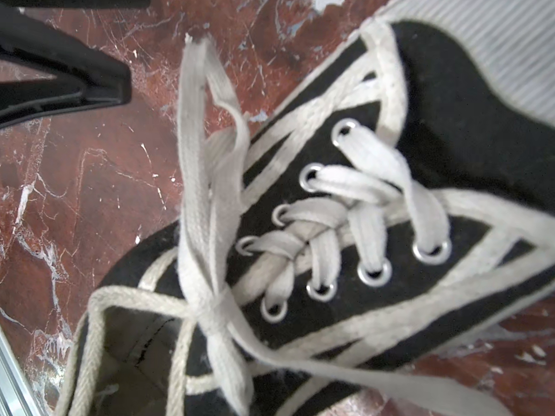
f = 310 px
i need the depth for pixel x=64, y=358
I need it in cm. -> Roughly 21.4 cm from the viewpoint.
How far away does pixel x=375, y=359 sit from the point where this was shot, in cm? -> 8.7 cm, roughly.
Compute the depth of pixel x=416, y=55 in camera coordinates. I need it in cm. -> Depth: 9.7 cm.
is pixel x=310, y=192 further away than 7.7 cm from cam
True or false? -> true
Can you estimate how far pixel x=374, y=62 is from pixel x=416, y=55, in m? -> It comes to 0.011 m.
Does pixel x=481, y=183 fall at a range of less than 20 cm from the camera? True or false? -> true
